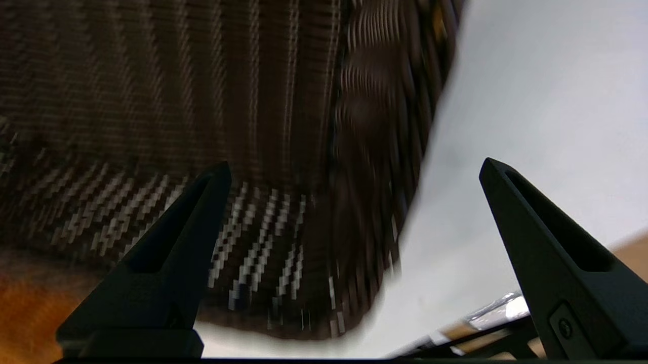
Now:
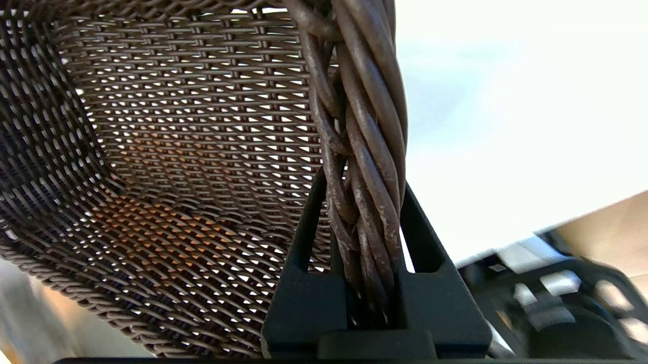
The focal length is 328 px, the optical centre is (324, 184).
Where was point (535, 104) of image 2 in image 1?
[507, 110]
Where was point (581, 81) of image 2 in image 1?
[566, 72]
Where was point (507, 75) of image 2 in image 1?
[466, 69]
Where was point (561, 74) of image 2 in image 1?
[540, 62]
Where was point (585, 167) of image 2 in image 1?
[574, 188]
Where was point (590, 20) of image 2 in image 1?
out of view
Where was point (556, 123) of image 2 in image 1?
[537, 133]
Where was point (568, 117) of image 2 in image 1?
[551, 123]
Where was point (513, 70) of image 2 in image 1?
[474, 61]
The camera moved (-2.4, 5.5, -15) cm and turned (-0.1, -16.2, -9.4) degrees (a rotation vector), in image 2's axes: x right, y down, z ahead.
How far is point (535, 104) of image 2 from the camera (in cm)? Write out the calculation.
In image 1: (507, 110)
Lens distortion: small
With the camera's turn undone = (507, 110) rotated by (0.1, 16.2, 9.4) degrees = (669, 138)
Parallax in x = 669 - 535 = 134 px
Pixels from centre = 669 - 324 = 345 px
Depth = (focal length * move right - pixels from centre * move ahead) / parallax = (328 * (-2.4) - 345 * (-15)) / 134 = (-787.2 - (-5175)) / 134 = 4387.8 / 134 = 32.7 cm
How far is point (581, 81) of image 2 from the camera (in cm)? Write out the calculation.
In image 1: (566, 72)
Lens distortion: small
With the camera's turn undone = (566, 72) rotated by (0.1, 16.2, 9.4) degrees = (777, 98)
Parallax in x = 777 - 581 = 196 px
Pixels from centre = 777 - 324 = 453 px
Depth = (focal length * move right - pixels from centre * move ahead) / parallax = (328 * (-2.4) - 453 * (-15)) / 196 = (-787.2 - (-6795)) / 196 = 6007.8 / 196 = 30.7 cm
